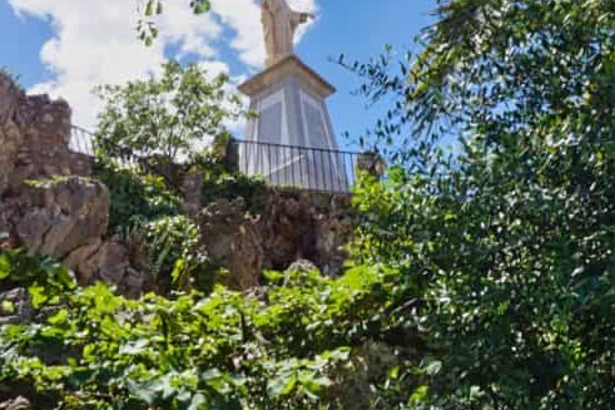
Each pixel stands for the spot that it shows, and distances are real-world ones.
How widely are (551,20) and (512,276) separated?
93cm

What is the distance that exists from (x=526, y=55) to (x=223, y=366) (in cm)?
223

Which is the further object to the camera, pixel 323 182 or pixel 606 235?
pixel 323 182

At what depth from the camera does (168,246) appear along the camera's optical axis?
11.7m

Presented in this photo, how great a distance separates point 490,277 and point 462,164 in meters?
0.54

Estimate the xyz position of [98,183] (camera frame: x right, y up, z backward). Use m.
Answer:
(-3.50, 0.37, -12.35)

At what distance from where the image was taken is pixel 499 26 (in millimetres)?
2764

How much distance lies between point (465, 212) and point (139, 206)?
482 inches

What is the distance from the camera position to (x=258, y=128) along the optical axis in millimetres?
20250

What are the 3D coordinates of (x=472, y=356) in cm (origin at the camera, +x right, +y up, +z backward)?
(54, -49, -249)

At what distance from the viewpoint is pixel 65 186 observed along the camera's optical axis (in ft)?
39.2

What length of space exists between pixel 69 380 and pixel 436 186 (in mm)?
1765

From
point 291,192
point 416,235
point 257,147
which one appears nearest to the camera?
point 416,235

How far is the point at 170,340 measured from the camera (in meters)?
3.74

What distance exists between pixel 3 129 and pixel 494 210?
1215 centimetres

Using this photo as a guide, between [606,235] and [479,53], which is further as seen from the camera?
[479,53]

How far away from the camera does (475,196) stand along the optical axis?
2632mm

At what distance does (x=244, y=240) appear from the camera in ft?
41.6

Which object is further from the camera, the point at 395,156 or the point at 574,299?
the point at 395,156

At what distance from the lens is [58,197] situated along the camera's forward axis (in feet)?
38.9

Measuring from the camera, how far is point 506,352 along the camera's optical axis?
2433 mm

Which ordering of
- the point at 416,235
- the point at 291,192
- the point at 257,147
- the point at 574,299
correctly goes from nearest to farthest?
1. the point at 574,299
2. the point at 416,235
3. the point at 291,192
4. the point at 257,147

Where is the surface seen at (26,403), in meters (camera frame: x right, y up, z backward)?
(-1.54, -1.07, -4.15)
